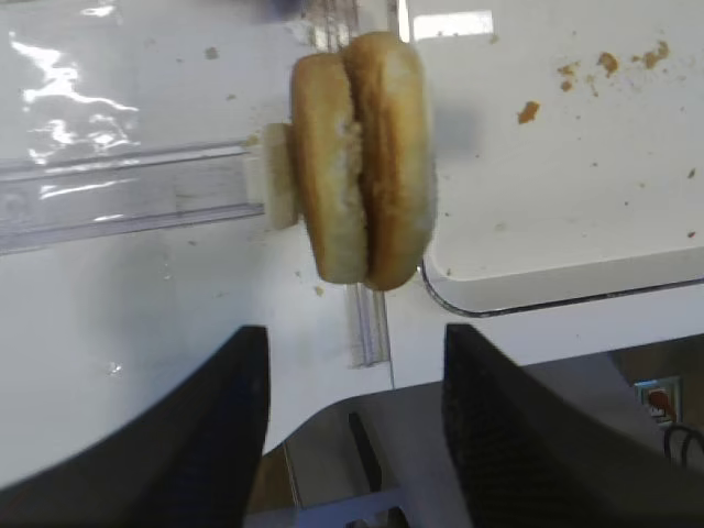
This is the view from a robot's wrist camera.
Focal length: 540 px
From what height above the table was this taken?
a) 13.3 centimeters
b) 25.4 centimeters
b
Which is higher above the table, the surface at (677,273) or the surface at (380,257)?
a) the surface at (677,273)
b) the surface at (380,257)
b
